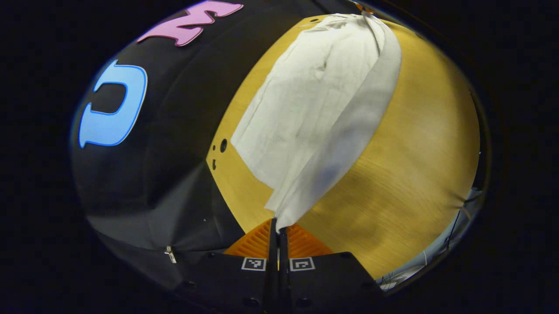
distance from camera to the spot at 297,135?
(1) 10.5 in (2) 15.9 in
(1) 10.5 in

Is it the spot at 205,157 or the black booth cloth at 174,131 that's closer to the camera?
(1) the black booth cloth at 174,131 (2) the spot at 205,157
(1) the black booth cloth at 174,131

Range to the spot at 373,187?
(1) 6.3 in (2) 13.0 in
(1) 6.3 in

